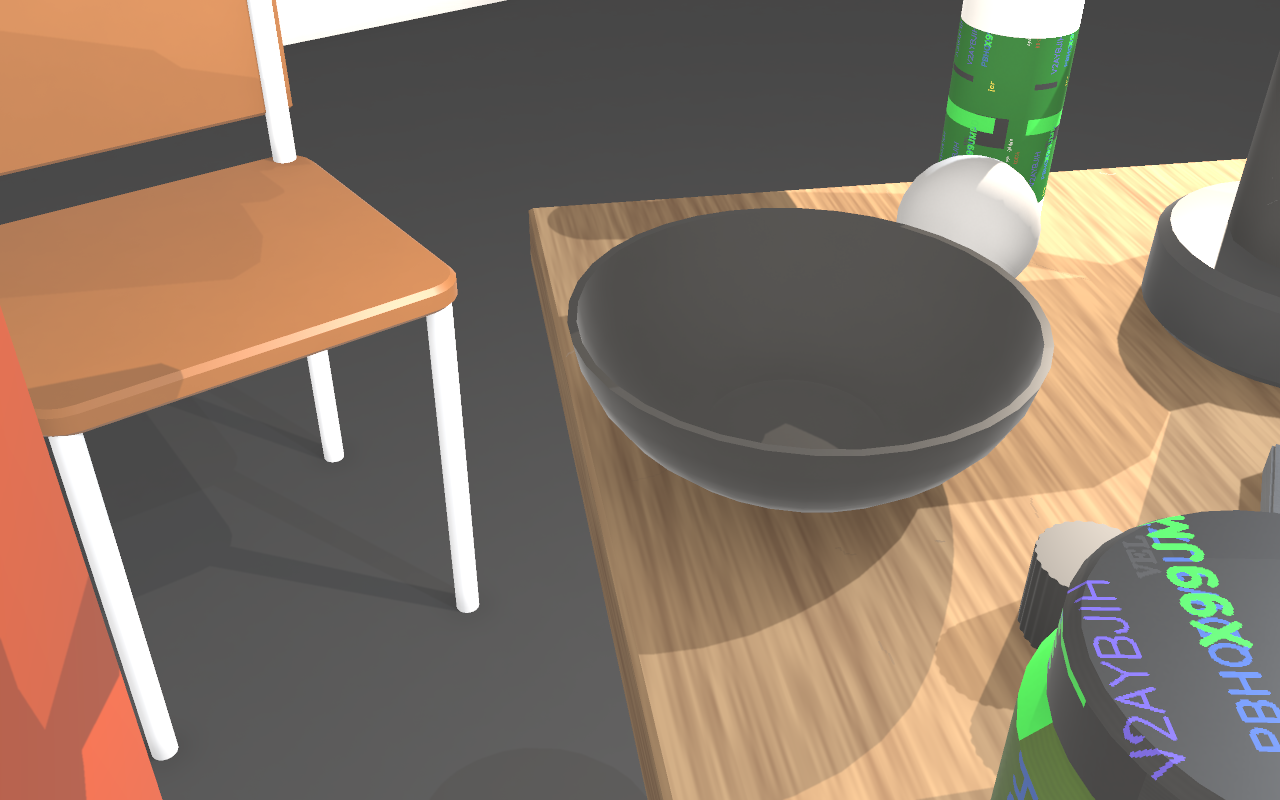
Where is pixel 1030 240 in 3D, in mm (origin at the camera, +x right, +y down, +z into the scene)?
(152, -62, 482)

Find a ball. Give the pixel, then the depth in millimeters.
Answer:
(976, 209), 473 millimeters

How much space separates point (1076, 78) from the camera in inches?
122.14

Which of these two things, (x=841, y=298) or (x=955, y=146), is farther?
(x=955, y=146)

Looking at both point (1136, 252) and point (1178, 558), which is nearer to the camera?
point (1178, 558)

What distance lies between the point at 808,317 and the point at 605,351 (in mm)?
88

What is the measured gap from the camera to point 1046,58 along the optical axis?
0.51 metres

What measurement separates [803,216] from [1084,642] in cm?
31.8

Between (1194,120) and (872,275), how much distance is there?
276.6 cm

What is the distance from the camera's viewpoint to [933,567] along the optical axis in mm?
374

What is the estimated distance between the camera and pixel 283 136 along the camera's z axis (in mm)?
1501

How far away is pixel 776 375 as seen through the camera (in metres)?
0.45

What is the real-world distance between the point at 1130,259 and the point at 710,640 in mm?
300

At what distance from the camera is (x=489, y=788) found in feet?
4.30

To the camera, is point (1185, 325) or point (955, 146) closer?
point (1185, 325)

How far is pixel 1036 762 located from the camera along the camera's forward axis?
0.17 meters

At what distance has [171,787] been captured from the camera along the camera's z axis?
4.299 ft

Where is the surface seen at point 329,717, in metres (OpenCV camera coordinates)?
(-0.348, 0.356, 1.390)
